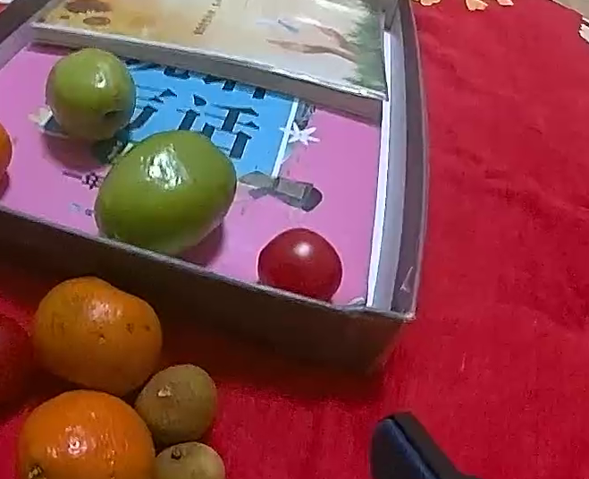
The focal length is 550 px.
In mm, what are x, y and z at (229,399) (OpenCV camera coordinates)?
(-21, 54, 179)

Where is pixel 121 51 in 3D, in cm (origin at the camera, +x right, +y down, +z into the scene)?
(-9.3, -10.7, 28.4)

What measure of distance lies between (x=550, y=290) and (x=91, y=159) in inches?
8.78

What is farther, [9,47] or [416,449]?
[9,47]

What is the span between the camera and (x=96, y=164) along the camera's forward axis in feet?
0.751

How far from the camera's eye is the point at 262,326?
0.184 m

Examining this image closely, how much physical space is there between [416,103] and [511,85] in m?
0.123

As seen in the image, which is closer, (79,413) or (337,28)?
(79,413)

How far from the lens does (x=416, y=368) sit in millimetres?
198

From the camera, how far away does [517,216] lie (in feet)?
0.866

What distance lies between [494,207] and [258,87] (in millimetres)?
139

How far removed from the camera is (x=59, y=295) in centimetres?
15.9

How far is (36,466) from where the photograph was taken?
125mm

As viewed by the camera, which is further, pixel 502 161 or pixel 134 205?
pixel 502 161

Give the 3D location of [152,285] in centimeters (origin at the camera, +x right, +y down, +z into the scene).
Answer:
(-4.7, 1.5, 17.8)

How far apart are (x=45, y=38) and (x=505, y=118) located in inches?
11.08

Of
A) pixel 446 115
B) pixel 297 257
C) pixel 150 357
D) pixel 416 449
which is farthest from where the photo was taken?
pixel 446 115

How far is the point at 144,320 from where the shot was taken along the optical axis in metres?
0.163

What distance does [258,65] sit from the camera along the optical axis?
0.283 metres

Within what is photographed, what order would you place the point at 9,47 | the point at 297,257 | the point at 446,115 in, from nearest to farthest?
the point at 297,257 < the point at 9,47 < the point at 446,115

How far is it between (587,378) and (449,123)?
0.158 metres

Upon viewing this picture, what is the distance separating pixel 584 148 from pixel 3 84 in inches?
13.82

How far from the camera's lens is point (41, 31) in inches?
11.13
